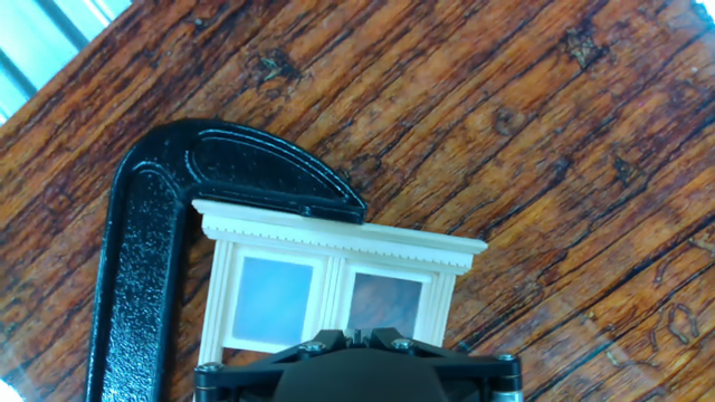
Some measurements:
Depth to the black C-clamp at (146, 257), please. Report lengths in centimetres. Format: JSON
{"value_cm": 28.3}
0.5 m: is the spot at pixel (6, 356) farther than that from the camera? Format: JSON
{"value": false}
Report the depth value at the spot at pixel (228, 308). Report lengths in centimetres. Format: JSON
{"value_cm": 28.9}
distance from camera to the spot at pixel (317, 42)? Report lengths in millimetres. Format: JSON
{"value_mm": 287}
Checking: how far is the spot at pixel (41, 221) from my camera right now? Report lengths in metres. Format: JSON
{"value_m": 0.292}
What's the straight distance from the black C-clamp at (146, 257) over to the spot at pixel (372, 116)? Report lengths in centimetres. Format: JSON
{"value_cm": 15.0}
